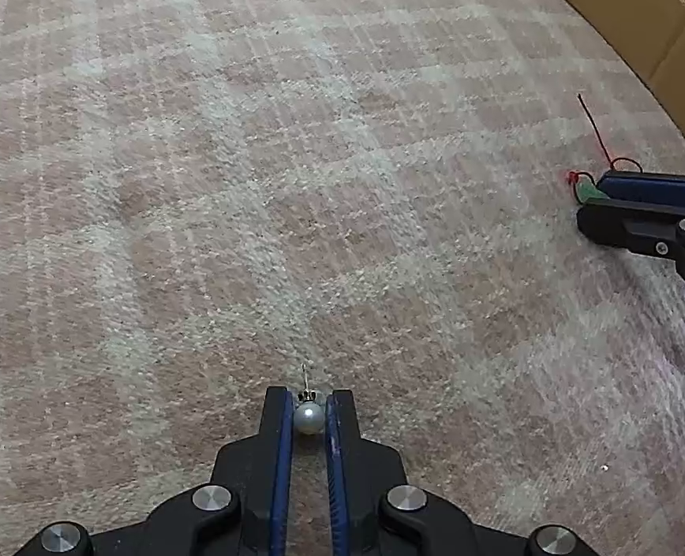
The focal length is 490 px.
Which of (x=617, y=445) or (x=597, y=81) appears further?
(x=597, y=81)

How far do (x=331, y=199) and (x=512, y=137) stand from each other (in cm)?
8.4

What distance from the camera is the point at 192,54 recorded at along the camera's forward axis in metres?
0.174

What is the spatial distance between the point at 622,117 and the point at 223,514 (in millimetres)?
244

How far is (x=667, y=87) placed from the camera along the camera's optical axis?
0.215m

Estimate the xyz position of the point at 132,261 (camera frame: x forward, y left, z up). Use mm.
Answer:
(135, 62, 5)

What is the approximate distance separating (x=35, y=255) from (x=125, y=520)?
84mm

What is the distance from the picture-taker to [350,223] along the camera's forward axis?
0.502ft

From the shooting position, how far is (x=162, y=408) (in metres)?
0.120

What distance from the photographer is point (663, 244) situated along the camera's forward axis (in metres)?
0.141

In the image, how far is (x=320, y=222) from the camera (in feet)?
0.495

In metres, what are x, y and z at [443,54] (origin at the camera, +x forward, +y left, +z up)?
(0.200, -0.047, 0.100)

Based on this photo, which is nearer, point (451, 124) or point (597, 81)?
point (451, 124)

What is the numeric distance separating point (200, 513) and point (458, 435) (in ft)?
0.268

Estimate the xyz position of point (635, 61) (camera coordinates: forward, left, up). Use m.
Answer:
(0.228, -0.175, 0.126)

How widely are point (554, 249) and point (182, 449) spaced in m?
0.139

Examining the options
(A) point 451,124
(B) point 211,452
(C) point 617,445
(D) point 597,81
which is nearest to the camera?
(B) point 211,452

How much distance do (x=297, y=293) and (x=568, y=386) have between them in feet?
0.304

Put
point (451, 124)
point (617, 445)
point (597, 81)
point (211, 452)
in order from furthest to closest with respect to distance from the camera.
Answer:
point (597, 81)
point (451, 124)
point (617, 445)
point (211, 452)

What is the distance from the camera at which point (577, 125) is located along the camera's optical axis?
19.7cm

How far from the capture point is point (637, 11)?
208mm

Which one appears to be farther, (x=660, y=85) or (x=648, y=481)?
(x=660, y=85)

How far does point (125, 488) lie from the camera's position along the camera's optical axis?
109mm
